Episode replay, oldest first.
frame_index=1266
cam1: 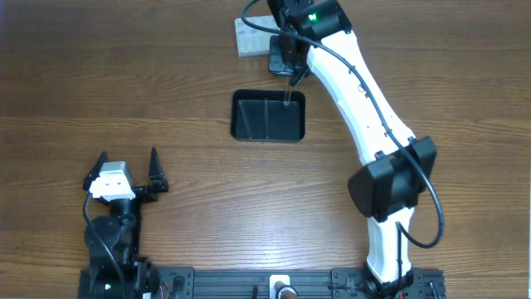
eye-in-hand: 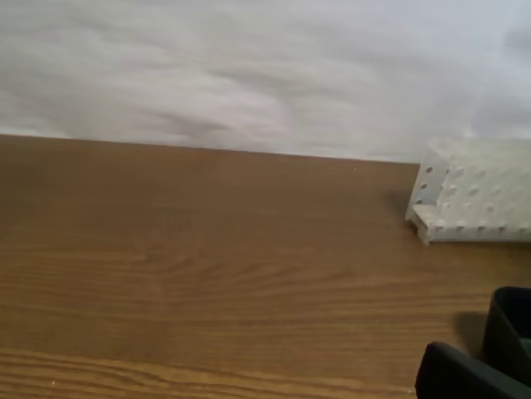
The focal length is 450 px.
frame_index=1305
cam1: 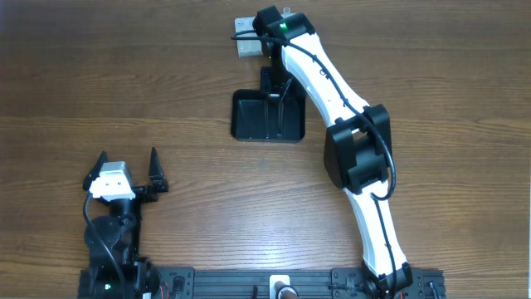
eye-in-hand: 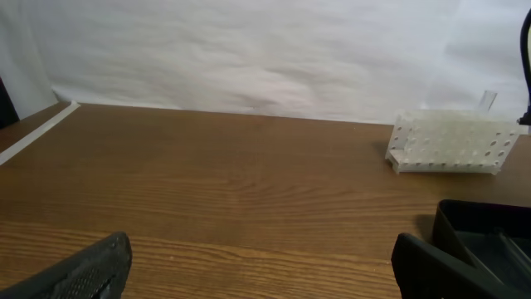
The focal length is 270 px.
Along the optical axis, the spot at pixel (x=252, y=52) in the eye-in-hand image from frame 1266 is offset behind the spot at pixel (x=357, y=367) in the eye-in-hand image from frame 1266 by 0.259 meters.
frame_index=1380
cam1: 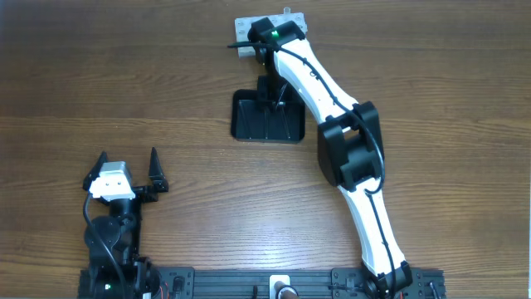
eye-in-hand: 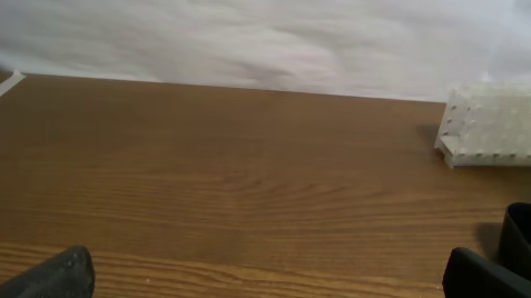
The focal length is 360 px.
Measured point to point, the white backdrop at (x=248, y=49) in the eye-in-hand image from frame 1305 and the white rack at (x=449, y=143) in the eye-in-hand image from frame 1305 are 0.412 meters apart.
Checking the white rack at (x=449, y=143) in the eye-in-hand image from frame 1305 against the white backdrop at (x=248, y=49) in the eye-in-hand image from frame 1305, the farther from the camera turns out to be the white backdrop.
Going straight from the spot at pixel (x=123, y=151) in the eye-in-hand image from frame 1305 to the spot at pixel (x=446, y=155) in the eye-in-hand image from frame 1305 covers 0.548 meters.
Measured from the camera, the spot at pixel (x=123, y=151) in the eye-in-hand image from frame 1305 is 0.480 meters away.
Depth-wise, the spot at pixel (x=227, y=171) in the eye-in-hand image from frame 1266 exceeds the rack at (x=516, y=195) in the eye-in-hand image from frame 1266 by 0.109 meters.
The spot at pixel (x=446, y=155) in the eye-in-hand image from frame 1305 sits 0.434 meters from the camera.
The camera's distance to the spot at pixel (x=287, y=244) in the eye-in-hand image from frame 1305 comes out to 0.313 meters.
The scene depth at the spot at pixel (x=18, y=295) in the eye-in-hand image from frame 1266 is 0.335 meters.
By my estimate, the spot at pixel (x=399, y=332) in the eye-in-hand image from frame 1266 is 0.357 meters from the camera.
